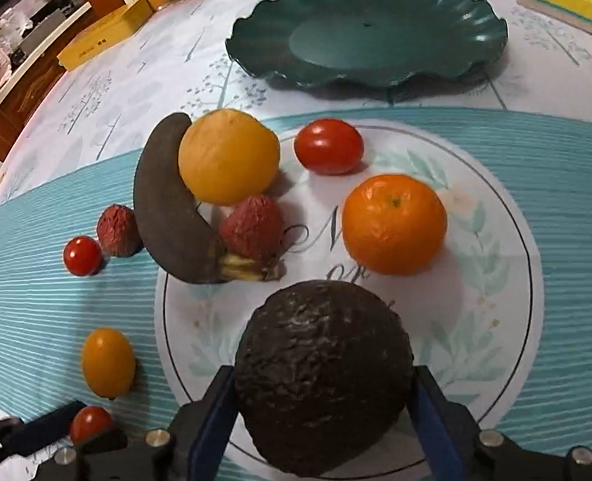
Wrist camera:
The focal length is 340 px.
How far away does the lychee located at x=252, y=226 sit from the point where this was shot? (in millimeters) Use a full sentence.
Measured from the camera, the lychee located at x=252, y=226 is 152 millimetres away.
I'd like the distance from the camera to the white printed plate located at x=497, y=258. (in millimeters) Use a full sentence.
The distance between the lens and the white printed plate located at x=497, y=258 is 141 millimetres.
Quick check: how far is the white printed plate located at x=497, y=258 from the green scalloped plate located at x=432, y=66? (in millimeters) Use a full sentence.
As the crow flies, the white printed plate located at x=497, y=258 to the green scalloped plate located at x=432, y=66 is 147 millimetres.
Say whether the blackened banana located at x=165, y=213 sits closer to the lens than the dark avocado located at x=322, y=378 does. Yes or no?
no
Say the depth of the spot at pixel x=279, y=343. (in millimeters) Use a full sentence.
Along the camera's viewing axis, the spot at pixel x=279, y=343 is 94 millimetres out.
